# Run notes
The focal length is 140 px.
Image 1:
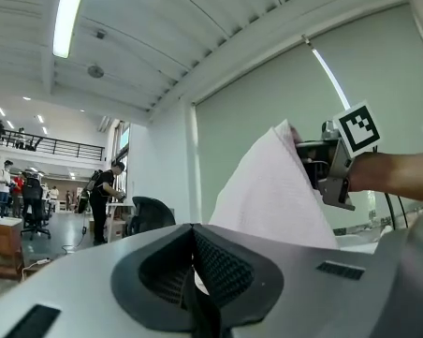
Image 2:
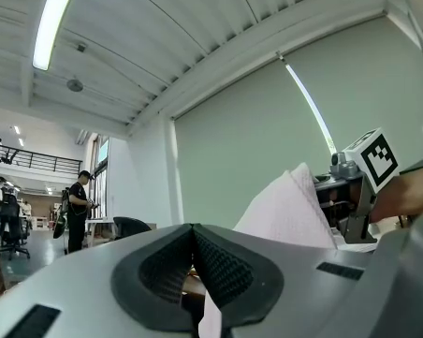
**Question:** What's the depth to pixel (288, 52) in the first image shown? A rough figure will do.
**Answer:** That's 123 cm.

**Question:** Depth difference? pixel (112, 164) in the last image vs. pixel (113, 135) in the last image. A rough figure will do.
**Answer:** Roughly 70 cm.

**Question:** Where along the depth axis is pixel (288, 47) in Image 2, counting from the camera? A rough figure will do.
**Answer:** Its depth is about 122 cm.

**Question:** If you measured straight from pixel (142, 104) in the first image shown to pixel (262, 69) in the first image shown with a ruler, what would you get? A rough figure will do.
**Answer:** It's about 219 cm.

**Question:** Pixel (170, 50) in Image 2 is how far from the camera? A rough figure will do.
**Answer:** Maybe 132 cm.

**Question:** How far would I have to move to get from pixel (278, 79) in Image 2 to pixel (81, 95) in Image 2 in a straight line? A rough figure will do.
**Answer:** Best guess: 278 cm.

